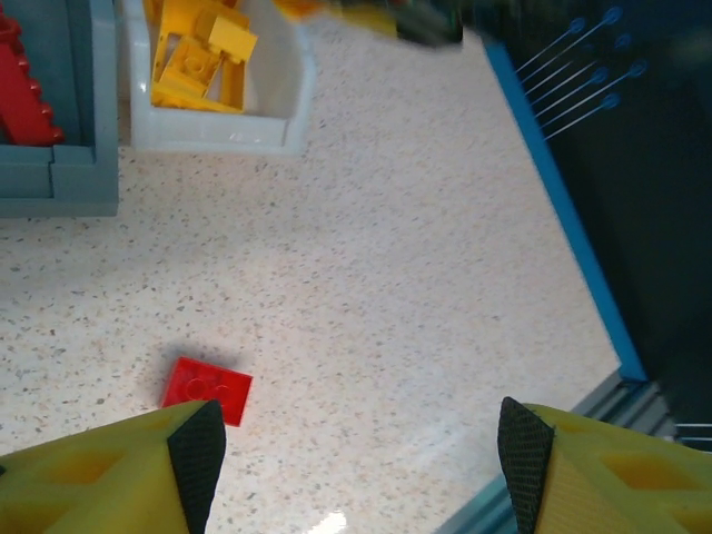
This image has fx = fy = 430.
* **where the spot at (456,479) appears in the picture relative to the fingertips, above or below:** Below.
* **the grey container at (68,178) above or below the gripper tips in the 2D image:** Above.
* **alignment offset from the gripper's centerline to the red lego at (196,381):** Left: 100 mm; down: 107 mm.
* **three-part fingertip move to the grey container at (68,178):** Left: 153 mm; up: 12 mm; forward: 149 mm.
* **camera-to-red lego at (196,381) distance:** 260 mm.
